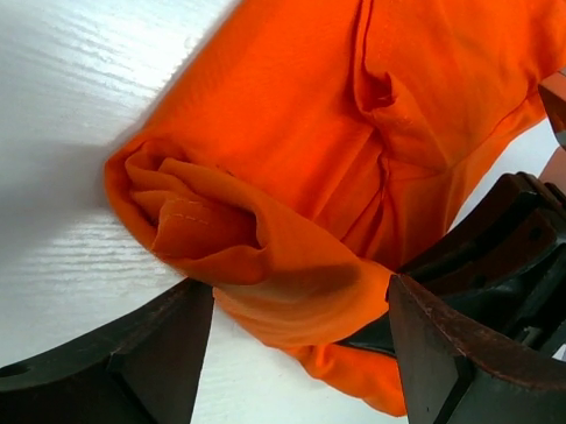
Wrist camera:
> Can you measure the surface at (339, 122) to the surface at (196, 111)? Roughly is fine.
74mm
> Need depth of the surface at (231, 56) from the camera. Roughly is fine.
181mm
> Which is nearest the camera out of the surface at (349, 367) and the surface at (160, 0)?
the surface at (160, 0)
